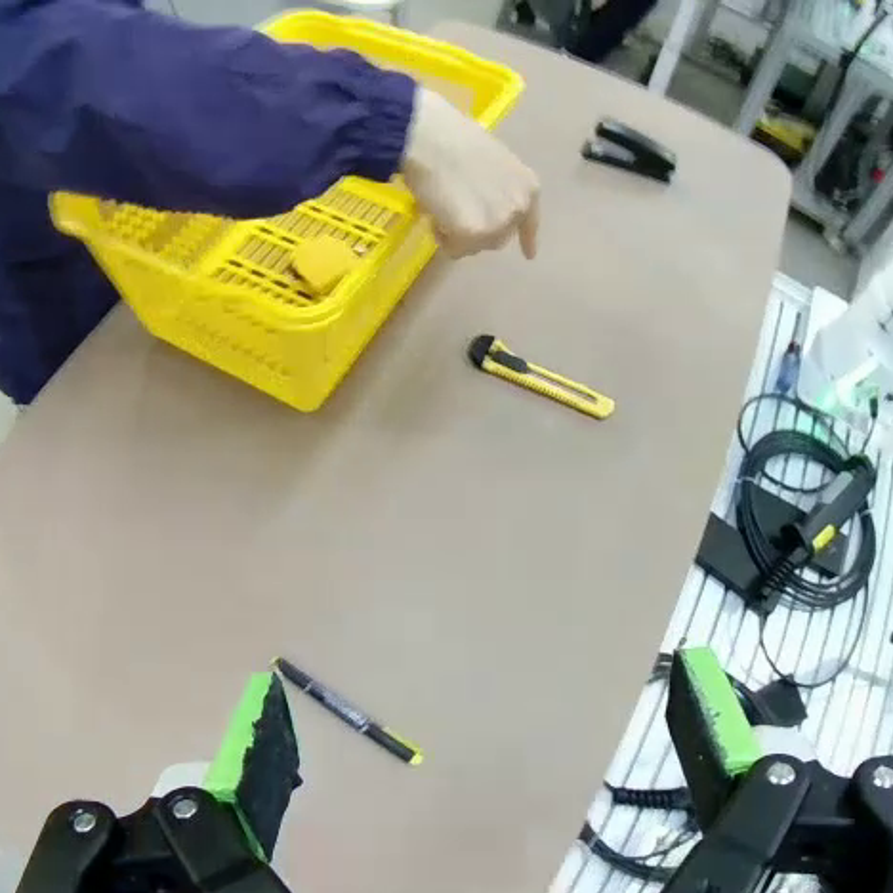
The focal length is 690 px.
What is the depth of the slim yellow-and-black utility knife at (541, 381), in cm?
63.7
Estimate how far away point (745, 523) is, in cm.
74.4
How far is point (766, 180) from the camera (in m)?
0.84
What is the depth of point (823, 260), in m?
2.08
